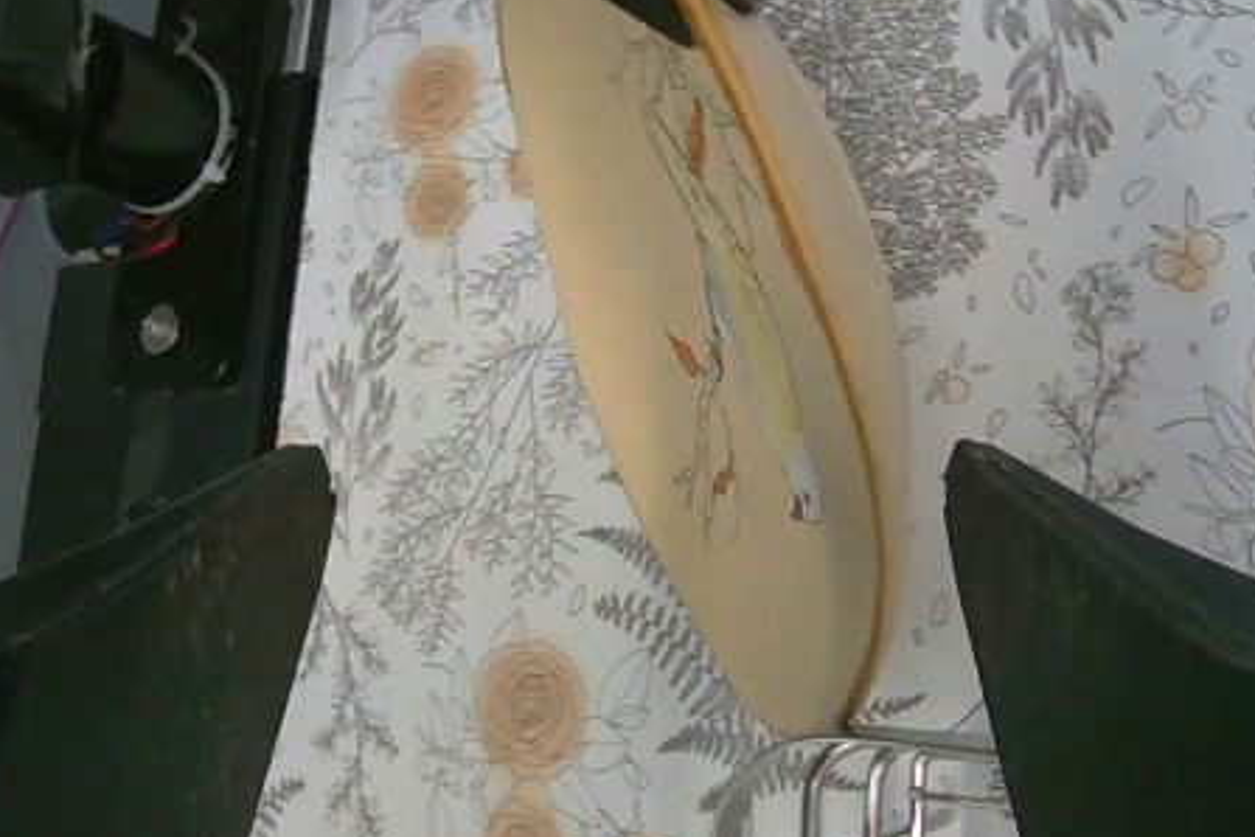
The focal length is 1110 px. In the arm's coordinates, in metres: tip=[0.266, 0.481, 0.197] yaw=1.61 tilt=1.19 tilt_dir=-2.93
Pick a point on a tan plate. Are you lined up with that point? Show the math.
Tan plate: pixel (706, 200)
Going straight down, the gripper lands at: (899, 557)
Gap right in the picture: about -0.009 m
Gap up in the picture: about 0.060 m
Picture right, in the arm's axes = (cos(yaw), sin(yaw)) = (cos(1.61), sin(1.61)) = (-0.039, 0.999)
Picture up, in the arm's axes = (-sin(yaw), cos(yaw)) = (-0.999, -0.039)
Move = gap right * picture right + gap up * picture up = -0.009 * (-0.039, 0.999) + 0.060 * (-0.999, -0.039) = (-0.060, -0.011) m
Target = tip + move = (0.266, 0.481) + (-0.060, -0.011) = (0.206, 0.470) m
Distance to move = sqrt((-0.060)^2 + (-0.011)^2) = 0.061 m
Lined up (within 0.02 m)? 0.061 >= 0.02, so no
